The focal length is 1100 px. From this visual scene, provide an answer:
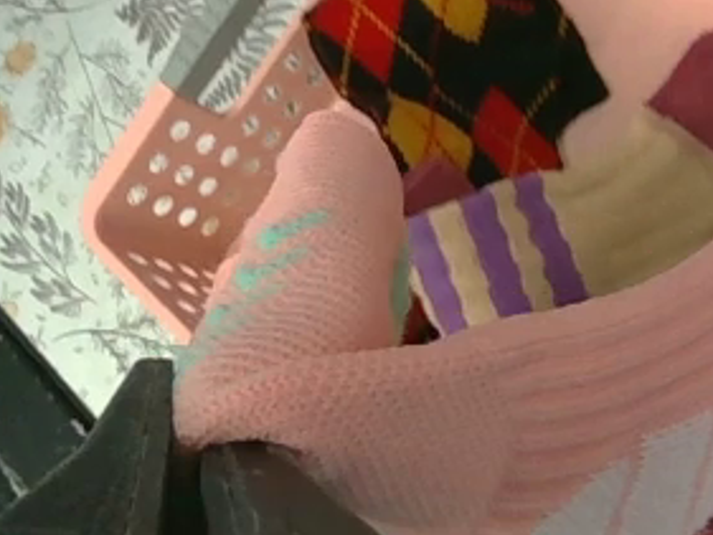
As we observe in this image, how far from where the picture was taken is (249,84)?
42.0 centimetres

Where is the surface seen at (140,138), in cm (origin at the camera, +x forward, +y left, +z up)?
(39.6, 8.0, 4.8)

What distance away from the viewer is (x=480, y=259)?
334 mm

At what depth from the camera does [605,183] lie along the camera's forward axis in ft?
1.172

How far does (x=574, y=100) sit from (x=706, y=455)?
23.6 centimetres

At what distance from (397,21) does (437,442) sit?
0.277 m

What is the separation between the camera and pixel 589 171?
0.360 metres

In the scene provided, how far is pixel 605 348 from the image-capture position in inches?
6.48

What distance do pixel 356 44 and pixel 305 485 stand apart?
1.043 feet

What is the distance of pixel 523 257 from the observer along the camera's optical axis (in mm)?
340

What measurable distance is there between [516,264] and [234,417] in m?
0.234

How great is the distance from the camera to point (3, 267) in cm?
52.9

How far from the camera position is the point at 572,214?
350 mm

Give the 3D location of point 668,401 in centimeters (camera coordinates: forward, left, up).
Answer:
(17.5, -4.6, -2.0)

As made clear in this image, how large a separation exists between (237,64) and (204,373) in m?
0.305

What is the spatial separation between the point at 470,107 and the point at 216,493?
0.317 m

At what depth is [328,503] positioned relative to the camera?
9.5cm

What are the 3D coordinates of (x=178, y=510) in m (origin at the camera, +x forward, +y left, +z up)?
(0.098, 0.016, -0.022)
